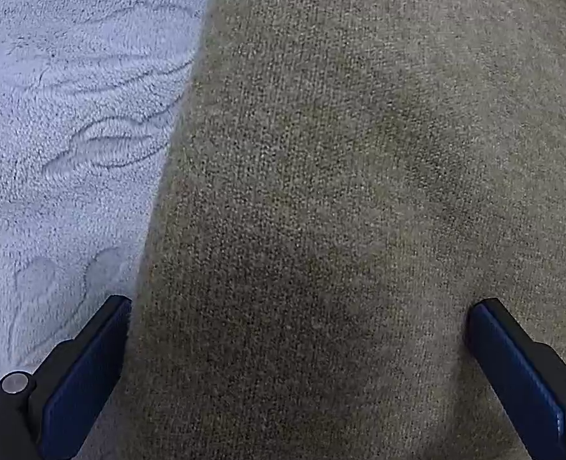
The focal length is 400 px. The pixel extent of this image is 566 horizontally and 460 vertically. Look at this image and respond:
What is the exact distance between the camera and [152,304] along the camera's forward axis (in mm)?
82

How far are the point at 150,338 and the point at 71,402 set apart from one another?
0.077 ft

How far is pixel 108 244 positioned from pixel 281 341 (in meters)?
0.051

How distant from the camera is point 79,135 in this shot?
9.5 cm

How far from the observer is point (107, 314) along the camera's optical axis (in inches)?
3.60

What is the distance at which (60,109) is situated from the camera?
0.093 meters

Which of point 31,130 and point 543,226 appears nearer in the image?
point 31,130

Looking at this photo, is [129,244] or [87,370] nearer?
[87,370]

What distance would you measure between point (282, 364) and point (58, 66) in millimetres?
99

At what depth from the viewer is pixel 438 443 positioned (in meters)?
0.099

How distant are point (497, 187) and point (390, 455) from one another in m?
0.085

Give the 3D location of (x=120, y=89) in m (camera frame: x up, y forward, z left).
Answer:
(0.038, 0.099, 0.046)

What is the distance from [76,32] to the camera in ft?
0.309

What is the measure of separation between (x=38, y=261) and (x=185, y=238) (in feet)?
0.157

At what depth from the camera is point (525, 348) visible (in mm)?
79

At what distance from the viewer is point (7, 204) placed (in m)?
0.088

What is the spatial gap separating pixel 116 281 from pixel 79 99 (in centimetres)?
5.1

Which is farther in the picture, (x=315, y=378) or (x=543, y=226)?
(x=543, y=226)

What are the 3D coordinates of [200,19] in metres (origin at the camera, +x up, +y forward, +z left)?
(0.062, 0.105, 0.026)

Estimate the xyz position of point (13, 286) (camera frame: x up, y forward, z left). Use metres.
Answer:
(-0.018, 0.092, 0.075)

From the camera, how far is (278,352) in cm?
8.6
